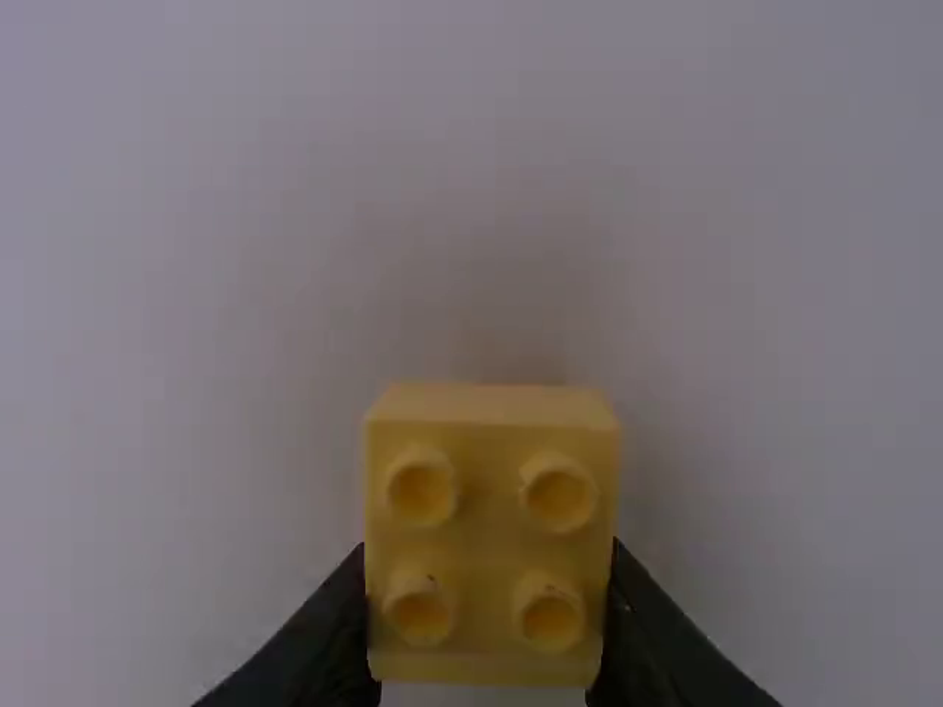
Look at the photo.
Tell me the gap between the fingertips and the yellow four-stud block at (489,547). The gap is 2.5 centimetres.
